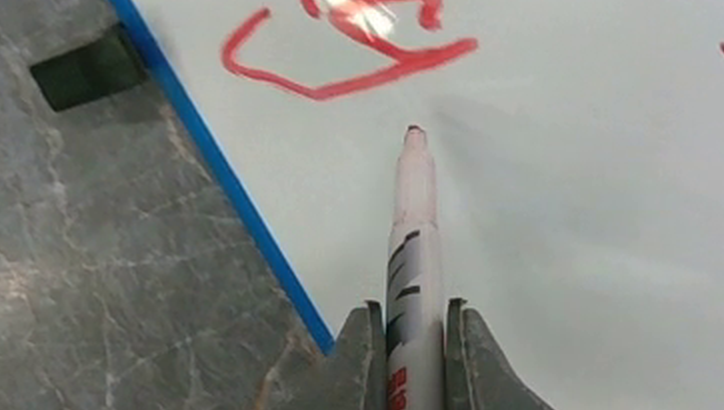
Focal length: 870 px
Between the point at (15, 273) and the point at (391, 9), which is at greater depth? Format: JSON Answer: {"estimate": "point at (15, 273)"}
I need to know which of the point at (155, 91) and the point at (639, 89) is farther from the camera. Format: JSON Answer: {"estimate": "point at (155, 91)"}
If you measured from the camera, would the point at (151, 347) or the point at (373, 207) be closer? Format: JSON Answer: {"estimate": "point at (373, 207)"}
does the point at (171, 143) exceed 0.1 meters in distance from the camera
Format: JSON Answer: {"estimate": true}
